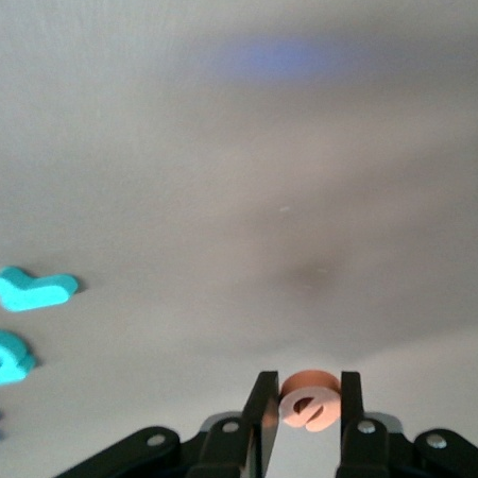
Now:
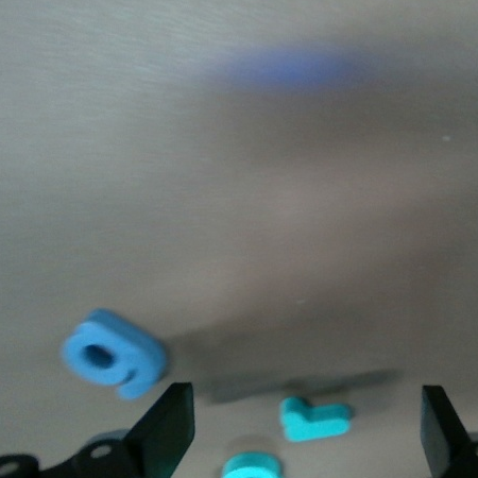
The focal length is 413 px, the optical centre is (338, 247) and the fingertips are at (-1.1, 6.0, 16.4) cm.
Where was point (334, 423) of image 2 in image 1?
[53, 292]
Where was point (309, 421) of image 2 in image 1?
[23, 289]
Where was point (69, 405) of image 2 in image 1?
out of view
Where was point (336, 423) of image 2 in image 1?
[55, 291]
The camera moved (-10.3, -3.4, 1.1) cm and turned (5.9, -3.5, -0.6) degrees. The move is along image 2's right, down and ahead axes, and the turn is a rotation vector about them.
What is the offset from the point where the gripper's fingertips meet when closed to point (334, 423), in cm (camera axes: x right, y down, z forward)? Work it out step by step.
In image 1: (53, 292)
Lens distortion: small
Corrected for the turn = (53, 292) rotated by (-5.9, 3.5, 0.6) degrees = (84, 330)
Disparity in x = 84 - 334 = -250 px
Pixels from centre = 84 - 338 = -254 px
Depth = (focal length * move right - pixels from centre * move ahead) / disparity = (413 * (-10.3) - (-254) * 1.1) / (-250) = (-4253.9 - (-279.4)) / (-250) = -3974.5 / (-250) = 15.9 cm
Right of the camera = (x - centre x) * depth / focal length = (334 - 338) * 15.9 / 413 = -0.2 cm
Down from the camera = (y - centre y) * depth / focal length = (423 - 247) * 15.9 / 413 = 6.8 cm
Offset = (right, down, depth) - fingertips = (-0.2, 6.8, 15.9) - (-1.1, 6.0, 16.4) = (0.9, 0.8, -0.5) cm
Between the fingers? yes
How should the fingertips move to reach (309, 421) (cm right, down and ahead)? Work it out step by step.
In image 1: (23, 289)
Lens distortion: small
Corrected for the turn = (23, 289) rotated by (-5.9, 3.5, 0.6) degrees = (56, 327)
Disparity in x = 56 - 309 = -253 px
Pixels from centre = 56 - 338 = -282 px
Depth = (focal length * move right - pixels from centre * move ahead) / disparity = (413 * (-10.3) - (-282) * 1.1) / (-253) = (-4253.9 - (-310.2)) / (-253) = -3943.7 / (-253) = 15.6 cm
Right of the camera = (x - centre x) * depth / focal length = (309 - 338) * 15.6 / 413 = -1.1 cm
Down from the camera = (y - centre y) * depth / focal length = (421 - 247) * 15.6 / 413 = 6.6 cm
Offset = (right, down, depth) - fingertips = (-1.1, 6.6, 15.6) - (-1.1, 6.0, 16.4) = (0.0, 0.6, -0.8) cm
Between the fingers? yes
